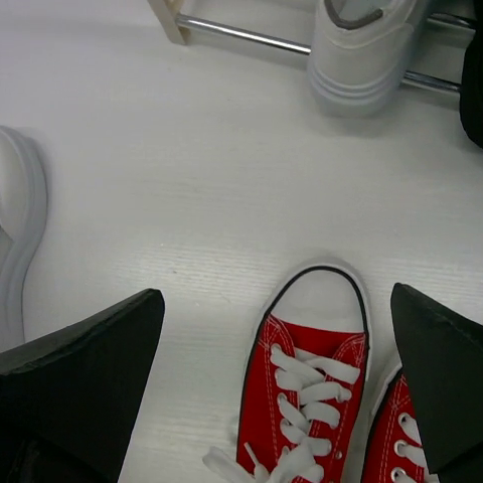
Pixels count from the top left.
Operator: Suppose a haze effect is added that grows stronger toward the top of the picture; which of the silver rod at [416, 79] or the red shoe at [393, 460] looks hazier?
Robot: the silver rod
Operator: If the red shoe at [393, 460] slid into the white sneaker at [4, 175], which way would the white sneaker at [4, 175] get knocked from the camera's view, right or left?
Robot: left
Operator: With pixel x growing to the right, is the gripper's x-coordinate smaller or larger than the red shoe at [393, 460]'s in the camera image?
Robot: smaller
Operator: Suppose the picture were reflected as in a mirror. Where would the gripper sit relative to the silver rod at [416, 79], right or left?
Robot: right
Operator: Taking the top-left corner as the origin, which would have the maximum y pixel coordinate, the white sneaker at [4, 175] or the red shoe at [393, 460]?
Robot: the red shoe
